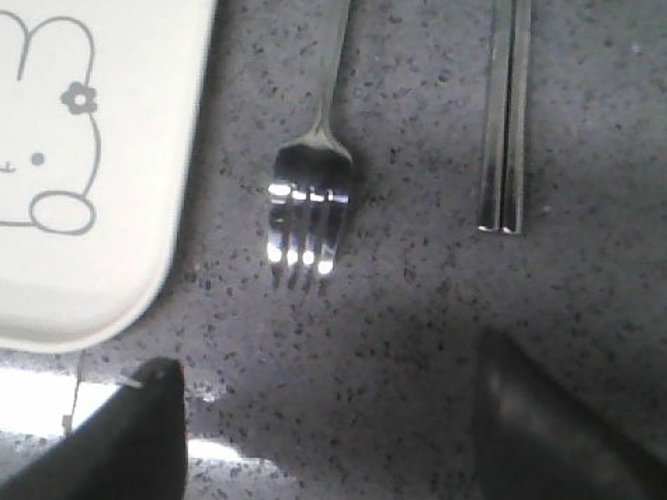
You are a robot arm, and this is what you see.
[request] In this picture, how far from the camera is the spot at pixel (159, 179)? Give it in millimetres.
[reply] 219
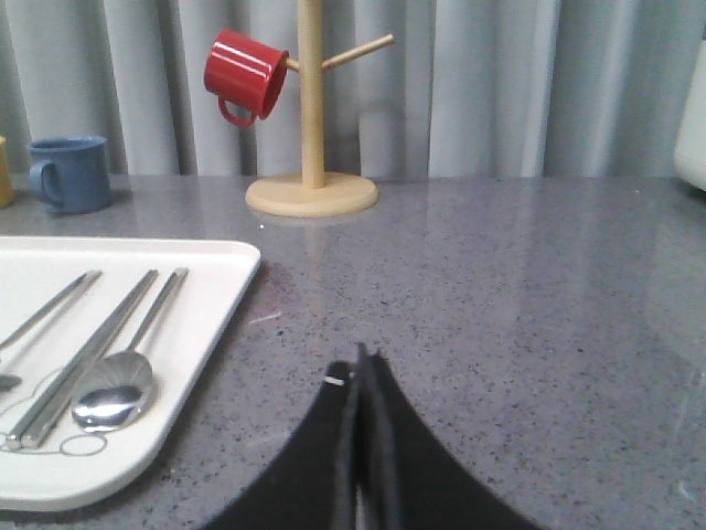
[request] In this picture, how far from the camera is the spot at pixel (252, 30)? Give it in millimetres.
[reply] 665
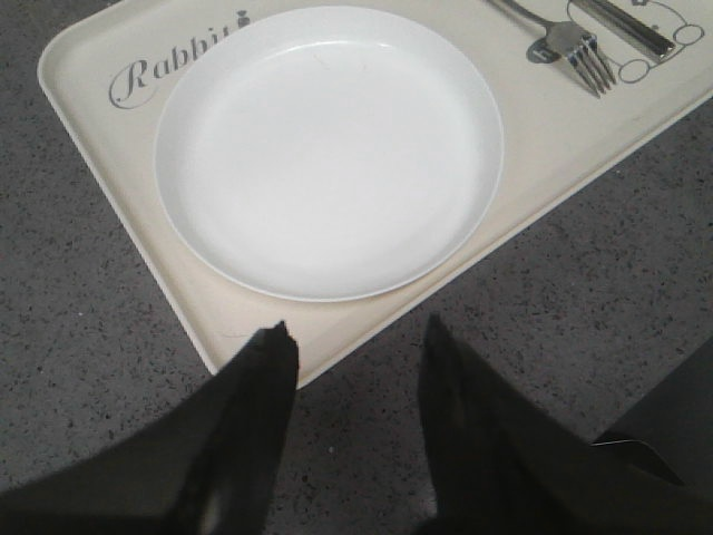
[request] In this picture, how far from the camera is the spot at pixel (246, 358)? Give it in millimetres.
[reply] 102
